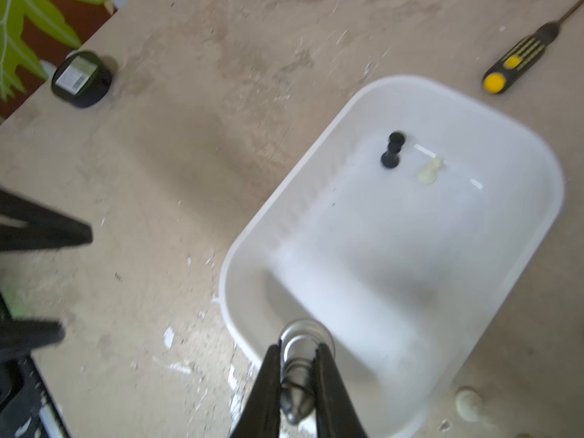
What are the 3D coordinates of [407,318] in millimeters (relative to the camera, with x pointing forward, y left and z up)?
(212, -101, -81)

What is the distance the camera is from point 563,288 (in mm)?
199

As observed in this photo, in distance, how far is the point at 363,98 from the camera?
212 mm

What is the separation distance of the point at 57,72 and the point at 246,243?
42.7 cm

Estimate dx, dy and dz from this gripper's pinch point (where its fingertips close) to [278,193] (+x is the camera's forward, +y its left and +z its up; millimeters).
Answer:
(103, 13, 69)

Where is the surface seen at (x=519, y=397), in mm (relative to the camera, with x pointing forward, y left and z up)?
(186, -175, -128)

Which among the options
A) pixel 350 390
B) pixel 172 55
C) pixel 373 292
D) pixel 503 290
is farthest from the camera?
pixel 172 55

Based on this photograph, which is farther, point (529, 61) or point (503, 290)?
point (529, 61)

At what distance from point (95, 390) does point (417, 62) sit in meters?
0.482

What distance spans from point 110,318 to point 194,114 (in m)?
0.247

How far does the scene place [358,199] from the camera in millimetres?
249

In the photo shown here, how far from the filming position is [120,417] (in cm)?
24.2

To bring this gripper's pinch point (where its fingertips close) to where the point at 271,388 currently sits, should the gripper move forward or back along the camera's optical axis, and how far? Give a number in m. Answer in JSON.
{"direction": "back", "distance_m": 0.023}

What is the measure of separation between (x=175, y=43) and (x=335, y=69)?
0.253 meters

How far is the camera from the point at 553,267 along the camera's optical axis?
8.01 inches

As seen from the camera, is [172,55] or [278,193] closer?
[278,193]

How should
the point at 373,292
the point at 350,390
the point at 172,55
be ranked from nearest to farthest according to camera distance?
the point at 350,390 < the point at 373,292 < the point at 172,55

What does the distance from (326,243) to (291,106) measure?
0.165 metres

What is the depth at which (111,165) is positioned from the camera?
13.08 inches

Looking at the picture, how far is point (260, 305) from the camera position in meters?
0.234

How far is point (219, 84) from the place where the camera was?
1.095 feet

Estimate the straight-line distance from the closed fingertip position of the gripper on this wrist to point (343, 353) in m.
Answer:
0.140

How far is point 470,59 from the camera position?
0.890ft

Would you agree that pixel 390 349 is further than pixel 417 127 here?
No

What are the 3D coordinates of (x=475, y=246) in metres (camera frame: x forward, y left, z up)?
(0.211, -0.160, -0.022)

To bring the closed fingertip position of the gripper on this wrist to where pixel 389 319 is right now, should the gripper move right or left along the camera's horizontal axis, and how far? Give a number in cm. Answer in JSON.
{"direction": "right", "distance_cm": 8.4}

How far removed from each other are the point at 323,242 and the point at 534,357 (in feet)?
0.612
